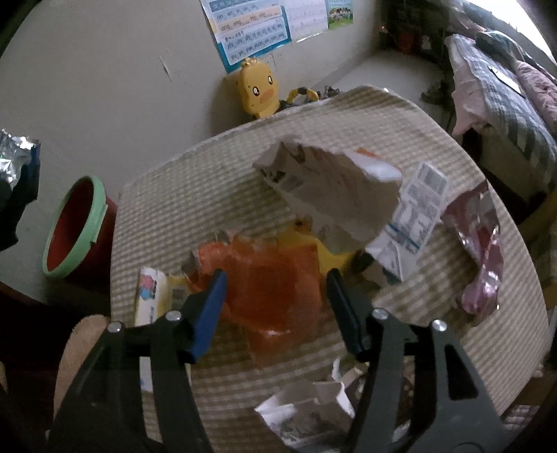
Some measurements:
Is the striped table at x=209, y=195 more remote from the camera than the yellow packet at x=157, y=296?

Yes.

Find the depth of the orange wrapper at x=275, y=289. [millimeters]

About 139 mm.

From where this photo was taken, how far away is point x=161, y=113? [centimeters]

About 51.0 cm.

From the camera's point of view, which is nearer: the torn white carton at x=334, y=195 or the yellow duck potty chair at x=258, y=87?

The torn white carton.

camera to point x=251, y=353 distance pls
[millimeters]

About 155 mm.

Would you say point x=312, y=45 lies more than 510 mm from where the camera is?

Yes.

